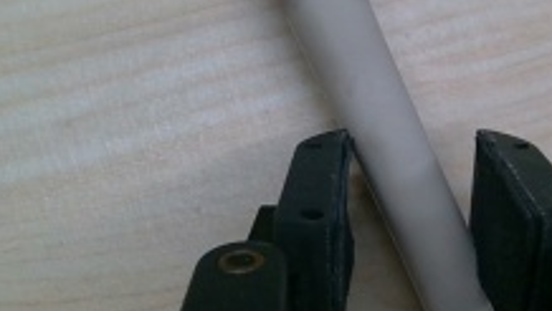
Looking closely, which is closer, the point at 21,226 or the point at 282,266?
the point at 282,266

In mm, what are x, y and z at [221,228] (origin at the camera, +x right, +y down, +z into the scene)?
(-11, 15, 117)

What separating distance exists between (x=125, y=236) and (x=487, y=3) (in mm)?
94

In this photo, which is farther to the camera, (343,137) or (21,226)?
(21,226)

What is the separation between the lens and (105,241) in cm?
11.9

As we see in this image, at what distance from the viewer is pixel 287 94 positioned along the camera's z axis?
0.398 feet

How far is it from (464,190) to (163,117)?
6.6cm

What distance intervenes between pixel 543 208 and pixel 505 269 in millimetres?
13

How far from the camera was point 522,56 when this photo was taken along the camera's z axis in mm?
118

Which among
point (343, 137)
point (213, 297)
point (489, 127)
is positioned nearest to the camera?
point (213, 297)

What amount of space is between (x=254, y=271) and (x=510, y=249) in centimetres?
3.7

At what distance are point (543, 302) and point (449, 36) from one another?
0.227 feet

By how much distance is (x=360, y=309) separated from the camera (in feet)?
0.36

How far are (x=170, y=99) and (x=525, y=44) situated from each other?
79mm

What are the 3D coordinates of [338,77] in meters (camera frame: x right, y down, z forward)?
(0.011, -0.014, 0.096)

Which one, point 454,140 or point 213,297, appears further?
point 454,140

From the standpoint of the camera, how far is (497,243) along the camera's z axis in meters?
0.08

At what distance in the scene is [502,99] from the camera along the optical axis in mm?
116

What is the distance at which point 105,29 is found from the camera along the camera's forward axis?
0.13 meters

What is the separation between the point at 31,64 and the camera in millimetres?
129

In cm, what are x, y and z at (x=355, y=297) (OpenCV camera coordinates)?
(1.6, 2.9, 11.0)

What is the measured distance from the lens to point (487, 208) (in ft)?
0.28

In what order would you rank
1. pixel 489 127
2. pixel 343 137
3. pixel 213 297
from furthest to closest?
pixel 489 127 → pixel 343 137 → pixel 213 297
